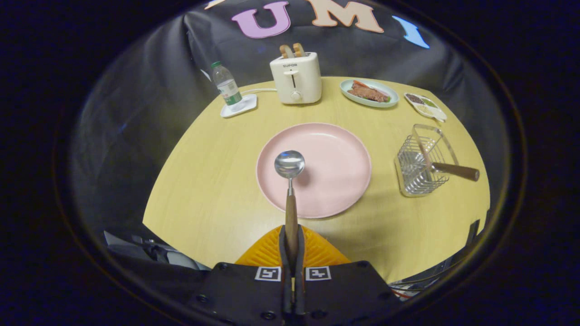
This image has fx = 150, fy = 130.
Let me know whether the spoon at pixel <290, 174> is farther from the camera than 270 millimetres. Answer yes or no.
no
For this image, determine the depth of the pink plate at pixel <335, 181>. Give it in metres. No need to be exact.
roughly 0.25 metres
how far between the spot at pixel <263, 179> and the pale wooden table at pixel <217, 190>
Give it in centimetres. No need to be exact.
roughly 12 centimetres
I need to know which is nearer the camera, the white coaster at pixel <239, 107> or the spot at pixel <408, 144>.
the spot at pixel <408, 144>
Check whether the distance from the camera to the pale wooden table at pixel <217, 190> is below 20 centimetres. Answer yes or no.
no
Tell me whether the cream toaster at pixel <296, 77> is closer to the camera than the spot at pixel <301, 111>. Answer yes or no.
yes
